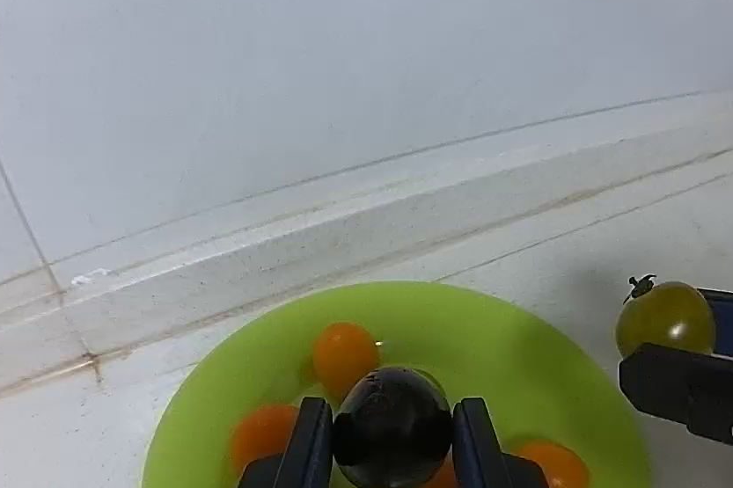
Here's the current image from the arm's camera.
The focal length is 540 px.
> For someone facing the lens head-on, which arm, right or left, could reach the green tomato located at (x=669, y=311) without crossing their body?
left
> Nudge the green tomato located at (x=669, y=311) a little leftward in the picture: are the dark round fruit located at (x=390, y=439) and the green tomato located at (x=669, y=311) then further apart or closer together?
closer together
